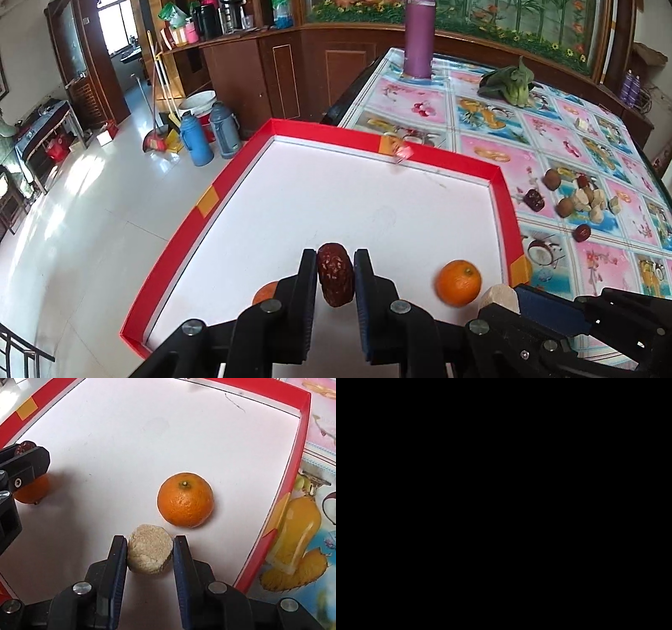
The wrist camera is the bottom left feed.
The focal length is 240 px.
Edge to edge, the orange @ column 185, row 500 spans 32 mm.
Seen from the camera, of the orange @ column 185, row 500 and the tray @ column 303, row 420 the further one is the tray.
